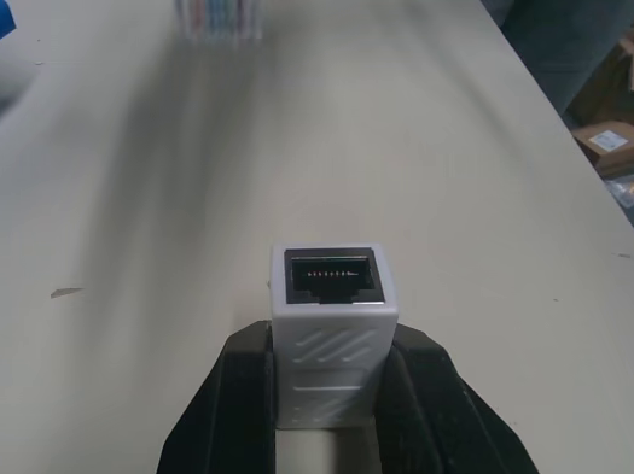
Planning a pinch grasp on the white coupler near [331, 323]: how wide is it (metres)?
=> about 0.02 metres
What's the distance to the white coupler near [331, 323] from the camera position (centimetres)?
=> about 8 centimetres
